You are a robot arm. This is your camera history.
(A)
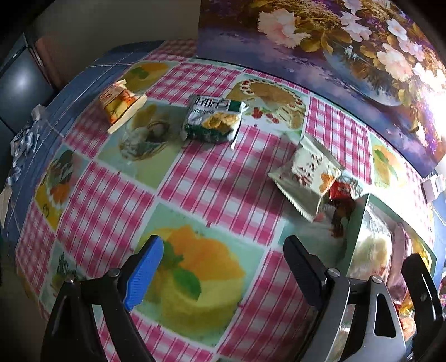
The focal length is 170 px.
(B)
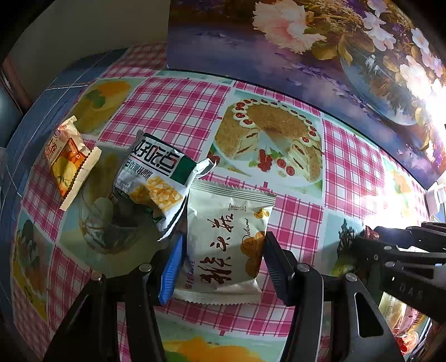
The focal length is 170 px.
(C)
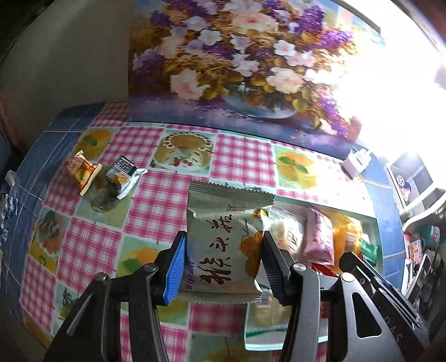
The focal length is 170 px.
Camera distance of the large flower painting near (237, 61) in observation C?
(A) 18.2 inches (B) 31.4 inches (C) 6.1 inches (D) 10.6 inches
(D)
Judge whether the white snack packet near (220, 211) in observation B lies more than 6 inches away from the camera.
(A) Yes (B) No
(B)
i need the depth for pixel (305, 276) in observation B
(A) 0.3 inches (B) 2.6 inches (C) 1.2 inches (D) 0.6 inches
(B)
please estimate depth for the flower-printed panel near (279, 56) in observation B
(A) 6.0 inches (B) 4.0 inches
(A)
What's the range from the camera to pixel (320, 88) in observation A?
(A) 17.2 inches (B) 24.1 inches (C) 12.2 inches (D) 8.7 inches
(D)
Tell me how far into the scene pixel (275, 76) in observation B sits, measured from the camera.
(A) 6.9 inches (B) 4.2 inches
(A)
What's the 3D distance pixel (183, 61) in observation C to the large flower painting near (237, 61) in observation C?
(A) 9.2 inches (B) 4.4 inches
(B)
